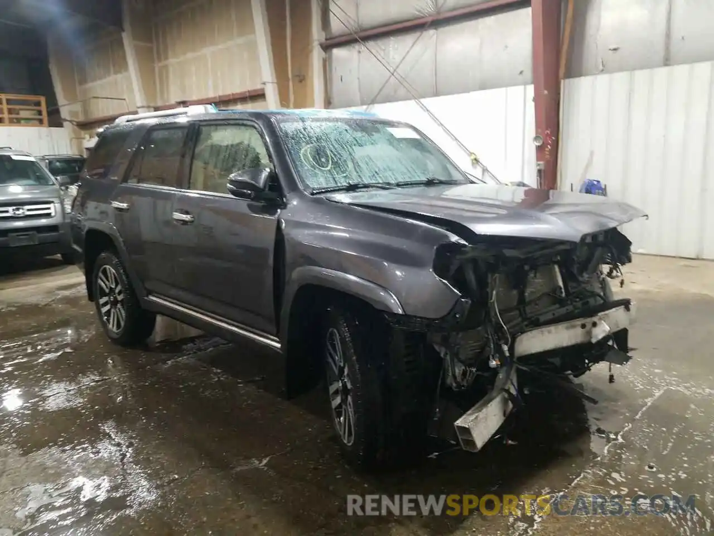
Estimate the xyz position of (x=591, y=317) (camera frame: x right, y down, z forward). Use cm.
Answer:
(111, 23, 267)

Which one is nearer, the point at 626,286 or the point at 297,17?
the point at 626,286

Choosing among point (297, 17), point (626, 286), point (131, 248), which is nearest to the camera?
point (131, 248)

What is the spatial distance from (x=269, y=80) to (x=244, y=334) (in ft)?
31.6

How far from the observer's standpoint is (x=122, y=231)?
4113 mm

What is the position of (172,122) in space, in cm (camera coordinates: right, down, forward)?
(-126, -99, 384)

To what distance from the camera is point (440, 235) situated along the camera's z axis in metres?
2.20

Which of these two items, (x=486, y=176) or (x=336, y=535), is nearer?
(x=336, y=535)

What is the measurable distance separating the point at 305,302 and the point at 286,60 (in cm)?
1027

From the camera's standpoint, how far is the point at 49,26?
1844cm

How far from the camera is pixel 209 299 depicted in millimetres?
3424

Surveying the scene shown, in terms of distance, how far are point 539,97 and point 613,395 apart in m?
5.41

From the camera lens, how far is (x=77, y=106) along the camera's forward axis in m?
18.8

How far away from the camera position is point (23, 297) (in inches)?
256

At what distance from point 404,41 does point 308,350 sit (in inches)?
322

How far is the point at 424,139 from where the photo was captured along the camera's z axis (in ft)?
12.7

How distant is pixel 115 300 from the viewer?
448cm

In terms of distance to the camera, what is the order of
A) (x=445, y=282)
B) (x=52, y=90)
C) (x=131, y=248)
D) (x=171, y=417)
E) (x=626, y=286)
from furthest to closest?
1. (x=52, y=90)
2. (x=626, y=286)
3. (x=131, y=248)
4. (x=171, y=417)
5. (x=445, y=282)

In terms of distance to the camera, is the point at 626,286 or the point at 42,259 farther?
the point at 42,259

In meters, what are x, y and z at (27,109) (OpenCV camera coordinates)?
(-10.53, -5.07, 18.00)

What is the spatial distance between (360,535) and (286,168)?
1769 millimetres

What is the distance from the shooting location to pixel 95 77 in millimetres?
17891

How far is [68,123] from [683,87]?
18.5 meters
